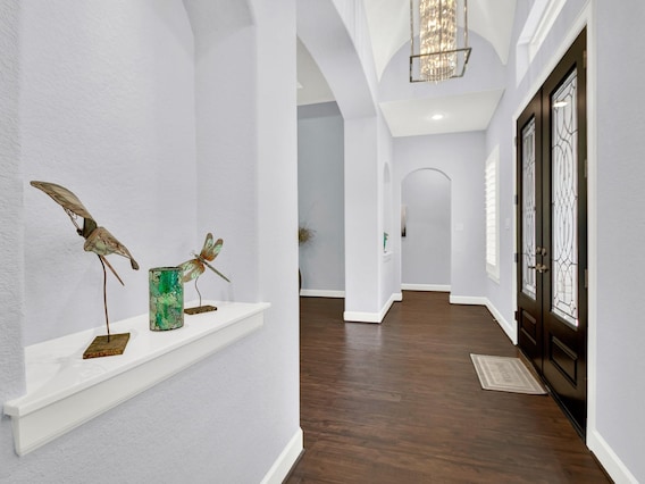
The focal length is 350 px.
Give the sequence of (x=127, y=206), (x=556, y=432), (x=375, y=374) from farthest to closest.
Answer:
(x=375, y=374) → (x=556, y=432) → (x=127, y=206)

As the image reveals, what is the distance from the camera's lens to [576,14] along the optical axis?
2011mm

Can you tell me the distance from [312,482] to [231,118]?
1.65 m

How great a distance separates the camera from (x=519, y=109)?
3.27 m

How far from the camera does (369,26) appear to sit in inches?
149

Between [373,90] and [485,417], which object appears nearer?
[485,417]

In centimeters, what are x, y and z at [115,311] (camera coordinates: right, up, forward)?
(-65, -22, 114)

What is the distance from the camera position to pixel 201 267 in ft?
4.18

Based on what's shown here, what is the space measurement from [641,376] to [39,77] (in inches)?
89.7

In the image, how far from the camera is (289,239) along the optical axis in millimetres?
1748

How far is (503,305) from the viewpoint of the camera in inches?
162

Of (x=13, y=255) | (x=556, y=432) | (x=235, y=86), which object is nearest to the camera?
(x=13, y=255)

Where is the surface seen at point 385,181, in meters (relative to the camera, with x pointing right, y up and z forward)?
(1.00, 0.96, 5.54)

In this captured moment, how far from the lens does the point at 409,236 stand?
7.40 meters

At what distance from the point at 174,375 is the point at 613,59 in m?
2.23

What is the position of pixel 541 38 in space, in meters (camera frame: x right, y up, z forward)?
(1.96, 1.82, 3.08)

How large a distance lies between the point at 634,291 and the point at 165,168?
1960mm

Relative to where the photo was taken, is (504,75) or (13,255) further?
(504,75)

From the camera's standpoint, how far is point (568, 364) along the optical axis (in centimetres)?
217

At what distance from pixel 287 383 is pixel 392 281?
4263 mm

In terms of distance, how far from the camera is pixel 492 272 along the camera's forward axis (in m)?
4.83

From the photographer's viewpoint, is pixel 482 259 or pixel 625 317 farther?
pixel 482 259

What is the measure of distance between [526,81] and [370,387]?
2953 mm
